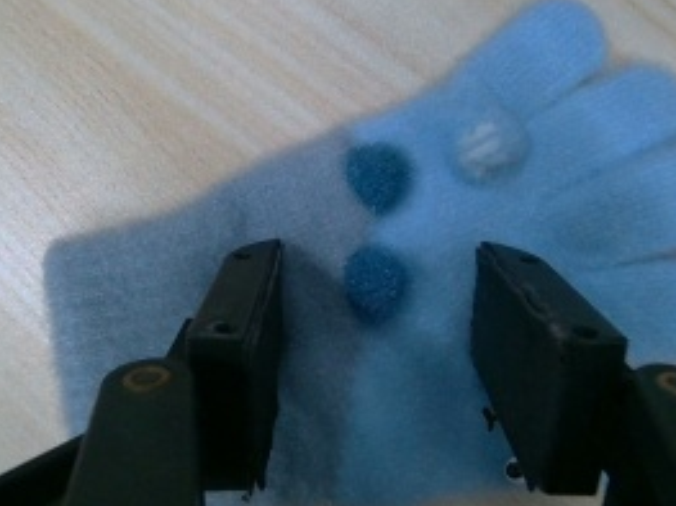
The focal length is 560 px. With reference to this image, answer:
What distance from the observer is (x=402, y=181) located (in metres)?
0.087

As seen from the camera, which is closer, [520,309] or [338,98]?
[520,309]

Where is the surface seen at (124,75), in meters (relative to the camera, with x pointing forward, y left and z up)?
(0.113, 0.044, 0.037)

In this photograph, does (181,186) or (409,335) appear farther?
(181,186)

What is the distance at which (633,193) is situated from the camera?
0.296 ft

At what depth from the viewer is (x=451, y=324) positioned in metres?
0.089

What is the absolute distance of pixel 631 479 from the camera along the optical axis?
0.213 ft

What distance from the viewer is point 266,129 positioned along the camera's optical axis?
0.112 m

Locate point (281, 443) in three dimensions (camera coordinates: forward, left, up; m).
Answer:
(0.088, 0.009, -0.030)

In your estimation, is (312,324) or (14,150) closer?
(312,324)

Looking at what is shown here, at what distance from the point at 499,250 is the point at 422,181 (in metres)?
0.016

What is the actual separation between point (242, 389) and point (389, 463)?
0.035 metres

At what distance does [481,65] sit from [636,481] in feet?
0.257

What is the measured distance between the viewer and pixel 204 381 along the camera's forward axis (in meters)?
0.064

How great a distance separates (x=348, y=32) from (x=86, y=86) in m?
0.055

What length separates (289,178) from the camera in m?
0.092

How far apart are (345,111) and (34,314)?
0.075 metres

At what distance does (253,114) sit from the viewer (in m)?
0.113

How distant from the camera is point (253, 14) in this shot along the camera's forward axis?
0.371 feet

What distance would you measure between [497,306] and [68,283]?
0.082 metres

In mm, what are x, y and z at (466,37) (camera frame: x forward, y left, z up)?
(112, -26, 44)
